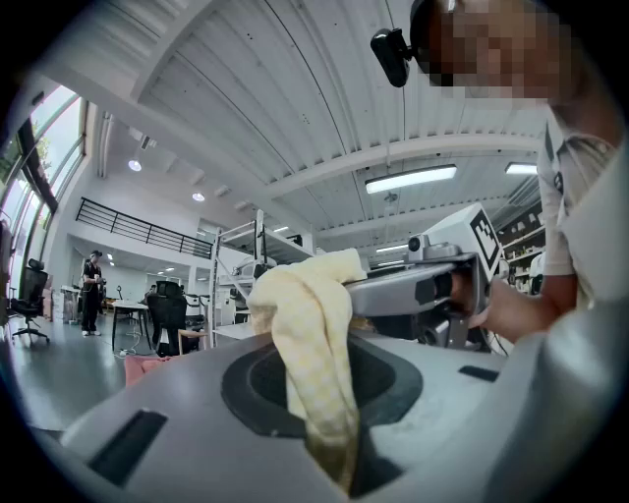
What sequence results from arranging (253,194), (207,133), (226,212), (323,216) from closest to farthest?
(207,133) → (253,194) → (323,216) → (226,212)

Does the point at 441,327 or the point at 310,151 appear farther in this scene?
the point at 310,151

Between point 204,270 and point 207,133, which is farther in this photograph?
point 204,270

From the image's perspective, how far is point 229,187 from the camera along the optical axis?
1.654 metres

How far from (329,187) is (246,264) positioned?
1672 mm

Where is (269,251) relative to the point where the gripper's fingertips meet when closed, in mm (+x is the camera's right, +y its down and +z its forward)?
(-551, -46, 1601)

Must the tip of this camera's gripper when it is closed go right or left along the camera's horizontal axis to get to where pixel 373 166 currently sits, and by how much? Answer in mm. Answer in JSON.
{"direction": "right", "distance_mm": 775}

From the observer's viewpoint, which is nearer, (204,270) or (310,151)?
(310,151)

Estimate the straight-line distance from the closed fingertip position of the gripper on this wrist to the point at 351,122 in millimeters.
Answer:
1775

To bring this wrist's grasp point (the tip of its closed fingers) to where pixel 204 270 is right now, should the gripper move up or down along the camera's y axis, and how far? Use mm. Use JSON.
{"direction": "down", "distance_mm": 888}

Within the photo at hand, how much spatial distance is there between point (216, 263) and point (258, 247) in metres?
0.596

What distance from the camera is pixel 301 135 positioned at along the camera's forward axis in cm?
133.9

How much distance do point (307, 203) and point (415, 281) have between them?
2.670 metres

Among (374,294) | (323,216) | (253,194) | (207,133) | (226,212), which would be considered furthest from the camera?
(226,212)

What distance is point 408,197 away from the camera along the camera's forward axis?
2436mm

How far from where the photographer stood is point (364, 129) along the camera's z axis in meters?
1.263

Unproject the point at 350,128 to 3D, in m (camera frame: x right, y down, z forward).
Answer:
(0.361, -1.286, 1.262)

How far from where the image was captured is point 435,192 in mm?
2221

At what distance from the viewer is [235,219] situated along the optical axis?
7880mm

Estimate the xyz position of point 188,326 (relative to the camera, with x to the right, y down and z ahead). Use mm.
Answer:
(-4171, 2474, 3655)

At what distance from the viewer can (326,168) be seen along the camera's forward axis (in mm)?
1675

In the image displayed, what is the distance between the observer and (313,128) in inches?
49.75

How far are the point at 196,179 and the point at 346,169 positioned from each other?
7.077 metres

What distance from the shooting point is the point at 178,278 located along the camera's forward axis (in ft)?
19.422

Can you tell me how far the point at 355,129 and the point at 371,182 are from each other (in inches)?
24.88

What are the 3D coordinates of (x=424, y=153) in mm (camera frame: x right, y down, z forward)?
(1242, -1122, 1291)

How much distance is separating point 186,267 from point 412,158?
8.404 metres
